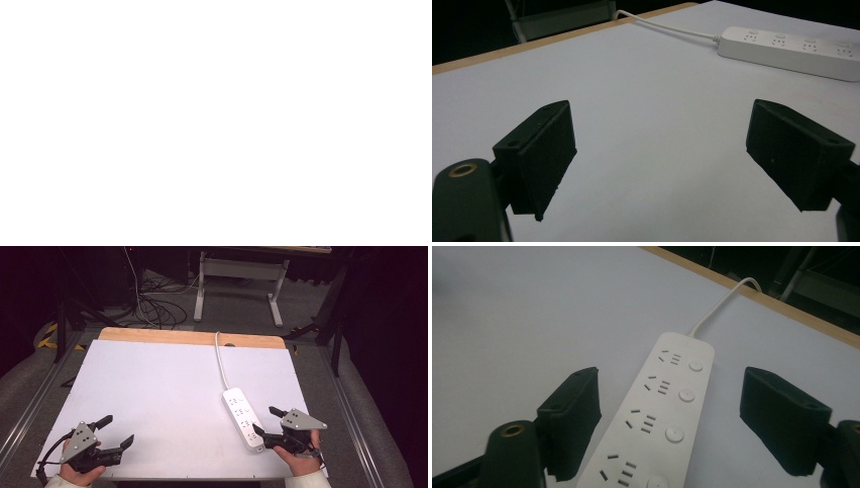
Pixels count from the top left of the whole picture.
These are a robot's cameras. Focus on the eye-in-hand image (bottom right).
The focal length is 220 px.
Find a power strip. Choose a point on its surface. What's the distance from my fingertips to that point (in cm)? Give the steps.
Where the fingertips would meet: pixel (662, 379), depth ≈ 11.2 cm
Power strip: pixel (654, 422), depth ≈ 17.9 cm
Forward = object depth - fingertip depth = 17.9 - 11.2 = 6.7 cm
Right of the fingertips ≈ -0.2 cm
Down from the fingertips ≈ 3.9 cm
Total distance = √(forward² + right² + down²) = √(6.7² + (-0.2)² + 3.9²) = 7.8 cm
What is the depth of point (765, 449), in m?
0.210
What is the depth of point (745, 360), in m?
0.296
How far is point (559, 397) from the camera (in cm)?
7.4
